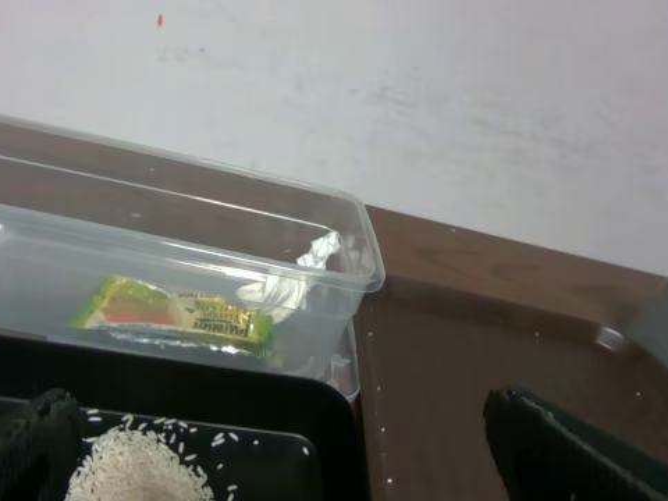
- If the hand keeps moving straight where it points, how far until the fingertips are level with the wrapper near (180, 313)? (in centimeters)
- 17.5 centimeters
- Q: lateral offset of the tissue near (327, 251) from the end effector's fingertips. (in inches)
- right: 1.5 inches
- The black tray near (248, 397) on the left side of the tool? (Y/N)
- Y
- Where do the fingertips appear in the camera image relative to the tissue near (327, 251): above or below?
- below
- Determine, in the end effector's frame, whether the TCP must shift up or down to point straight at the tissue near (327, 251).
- down
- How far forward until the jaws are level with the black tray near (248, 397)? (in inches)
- 5.4 inches
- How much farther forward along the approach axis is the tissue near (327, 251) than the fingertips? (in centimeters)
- 26.3 centimeters
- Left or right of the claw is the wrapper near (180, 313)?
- left
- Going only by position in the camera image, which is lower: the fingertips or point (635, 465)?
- point (635, 465)
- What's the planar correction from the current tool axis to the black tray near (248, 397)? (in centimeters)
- left: 1.9 centimeters, down: 12.8 centimeters
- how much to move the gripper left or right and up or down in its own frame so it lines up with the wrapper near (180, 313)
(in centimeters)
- left: 6.5 centimeters, down: 9.3 centimeters
